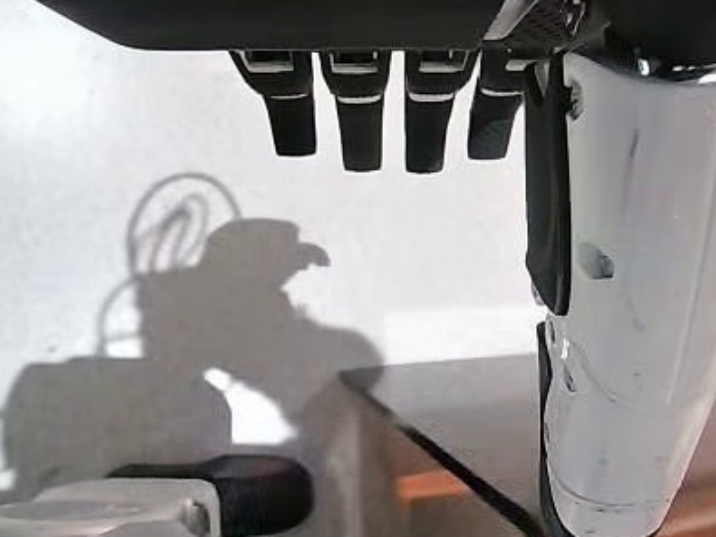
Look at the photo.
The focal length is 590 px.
how far away is the spot at pixel 383,289 from the camera in this shot
In inches, please. Answer: around 24.6 in
Estimate depth: the spot at pixel 0,292. In inches, please. Answer: around 21.3 in
How far into the scene is the spot at pixel 319,356, counting from the camera? In inches, please. Answer: around 23.5 in
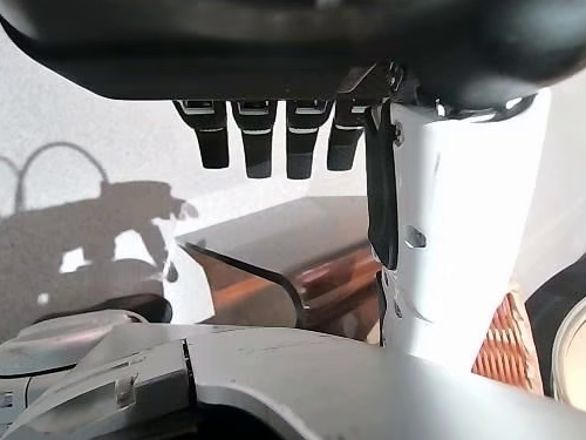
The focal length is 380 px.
how far away is the spot at pixel 115,288 from the camera in this shot
In inches, please. Answer: around 21.9 in
Estimate depth: the spot at pixel 1,311. In inches, please. Answer: around 19.5 in
How far into the scene is the spot at pixel 167,144, counting from the camera? In inches, please. Answer: around 24.0 in
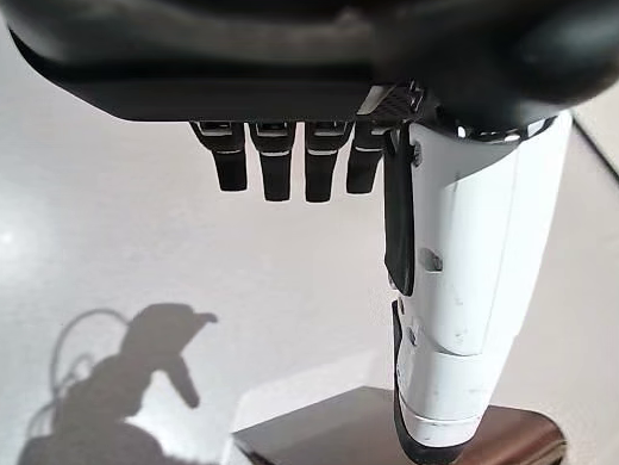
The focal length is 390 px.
how far away is the spot at pixel 82,281 from the camera in this shot
In inches, please. Answer: around 24.0 in
Estimate depth: the spot at pixel 604,442. In inches, please. Answer: around 35.3 in
How far into the scene is the spot at pixel 245,241, counting from the camera? In inches, please. Answer: around 29.6 in
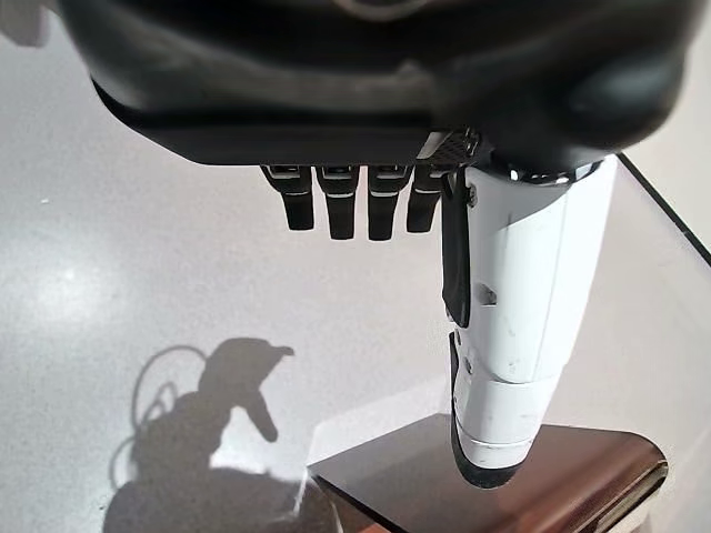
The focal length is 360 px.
how far away is the spot at pixel 129,466 from the camera in this shot
In inches, please. Answer: around 18.6 in
Estimate depth: the spot at pixel 202,257. In inches, please. Answer: around 25.1 in
How far into the scene is the spot at pixel 638,260, counting from the camera? In inches, please. Answer: around 44.7 in
